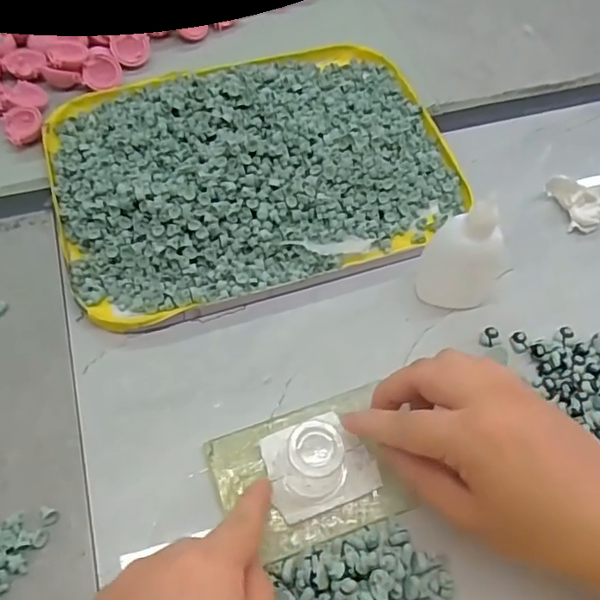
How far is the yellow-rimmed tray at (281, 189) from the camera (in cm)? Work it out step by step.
Edge pixels: (59, 241), (440, 132)
True size ≈ 27.3 cm
Apparent size = √((440 − 59)² + (241 − 132)²) = 396 px
Focal length ≈ 570 px
Depth = focal length × true size ÷ apparent size = 570 × 27.3 ÷ 396 = 39.3 cm
